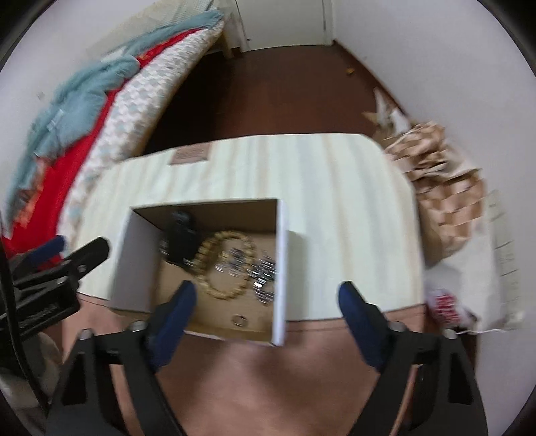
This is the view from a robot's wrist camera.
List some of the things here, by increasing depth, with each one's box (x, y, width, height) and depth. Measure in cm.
black wristwatch: [159, 210, 42, 58]; 19.0 cm
small ring: [231, 314, 17, 13]; 20.6 cm
white cardboard box: [109, 199, 179, 147]; 21.0 cm
silver chain jewelry: [248, 255, 28, 49]; 21.9 cm
silver chain jewelry: [215, 248, 32, 29]; 23.2 cm
beaded bracelet: [192, 231, 63, 68]; 23.7 cm

